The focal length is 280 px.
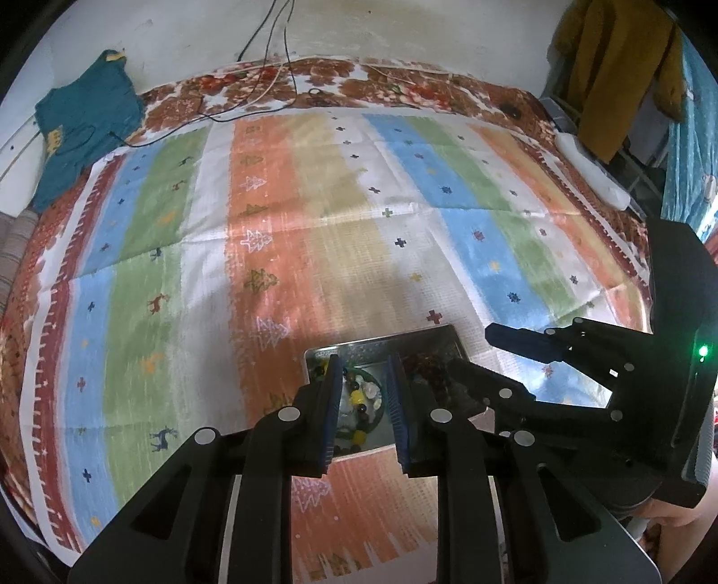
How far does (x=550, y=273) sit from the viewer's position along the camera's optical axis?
0.401 meters

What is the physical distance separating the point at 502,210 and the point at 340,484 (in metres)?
0.506

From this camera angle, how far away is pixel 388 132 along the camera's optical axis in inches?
21.55

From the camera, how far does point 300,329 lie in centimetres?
28.6

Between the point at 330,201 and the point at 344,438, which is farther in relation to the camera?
the point at 330,201

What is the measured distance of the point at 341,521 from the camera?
18.0 cm

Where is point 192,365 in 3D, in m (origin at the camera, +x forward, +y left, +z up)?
(0.237, 0.175, -0.071)

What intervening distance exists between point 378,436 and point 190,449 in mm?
215

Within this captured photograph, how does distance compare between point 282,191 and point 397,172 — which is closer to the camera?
point 282,191

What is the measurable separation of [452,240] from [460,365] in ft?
0.906

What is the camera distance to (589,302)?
1.253ft

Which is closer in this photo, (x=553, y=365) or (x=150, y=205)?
(x=553, y=365)

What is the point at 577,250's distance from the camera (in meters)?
0.459

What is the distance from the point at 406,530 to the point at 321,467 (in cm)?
20.1

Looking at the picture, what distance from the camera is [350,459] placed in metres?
0.221

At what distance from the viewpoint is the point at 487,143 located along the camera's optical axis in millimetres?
633

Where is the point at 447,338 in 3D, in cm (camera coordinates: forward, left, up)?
(25.0, -7.9, -3.9)

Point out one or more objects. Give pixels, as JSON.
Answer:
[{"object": "teal garment", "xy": [85, 130]}]
